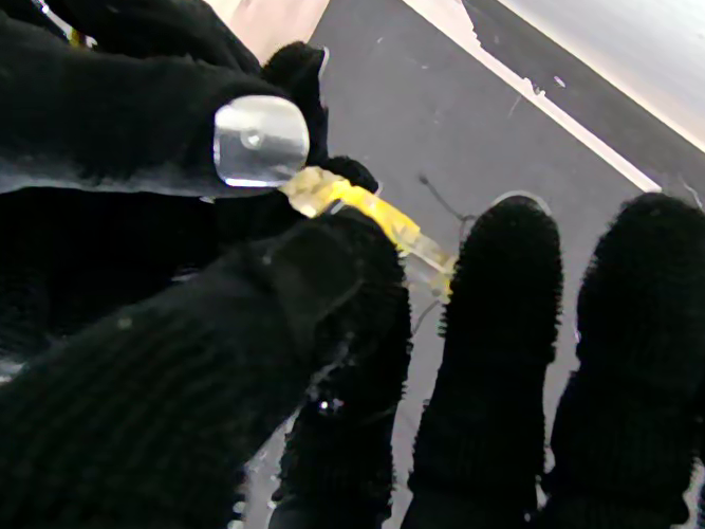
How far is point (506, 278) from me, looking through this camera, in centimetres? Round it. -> 10 centimetres
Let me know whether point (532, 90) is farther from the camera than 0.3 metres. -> yes
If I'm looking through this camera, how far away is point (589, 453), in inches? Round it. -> 3 inches
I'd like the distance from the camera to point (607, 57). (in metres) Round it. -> 0.52 metres
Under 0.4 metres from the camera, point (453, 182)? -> no
